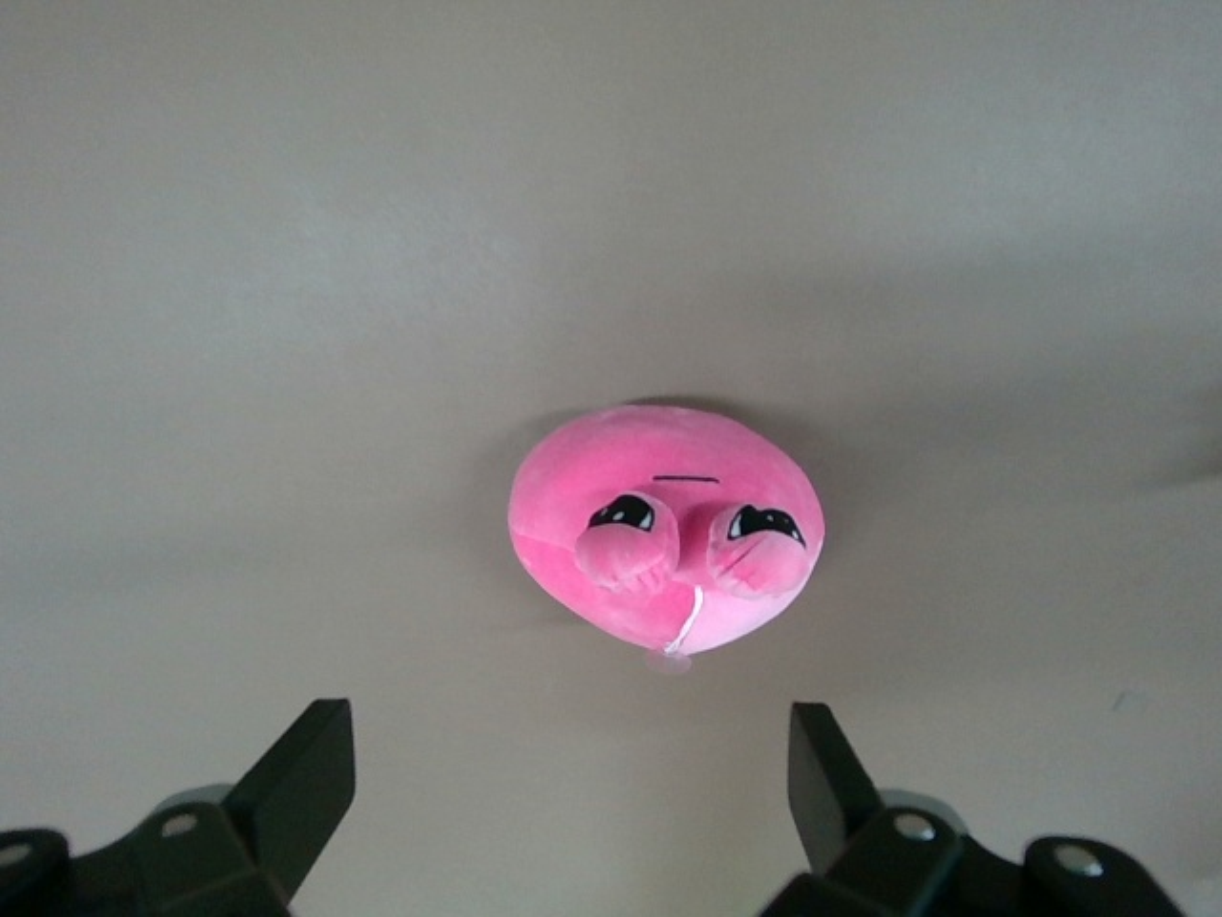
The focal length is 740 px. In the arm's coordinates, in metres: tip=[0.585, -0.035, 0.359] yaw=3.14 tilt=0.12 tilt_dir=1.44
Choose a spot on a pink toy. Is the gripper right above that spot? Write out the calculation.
Pink toy: at (663, 520)
Going straight down, the gripper lands at: (604, 490)
Error right in the picture ≈ 0.029 m
Error up in the picture ≈ -0.005 m
Picture right, in the arm's axes = (cos(yaw), sin(yaw)) = (cos(3.14), sin(3.14)) = (-1.000, 0.002)
Picture up, in the arm's axes = (-sin(yaw), cos(yaw)) = (-0.002, -1.000)
Move = error right × picture right + error up × picture up = 0.029 × (-1.000, 0.002) + (-0.005) × (-0.002, -1.000) = (-0.029, 0.005) m
New position = tip + move = (0.585, -0.035) + (-0.029, 0.005) = (0.556, -0.030) m
Distance to move = √((-0.029)² + 0.005²) = 0.029 m
Lined up (within 0.02 m)? 0.029 ≥ 0.02, so no
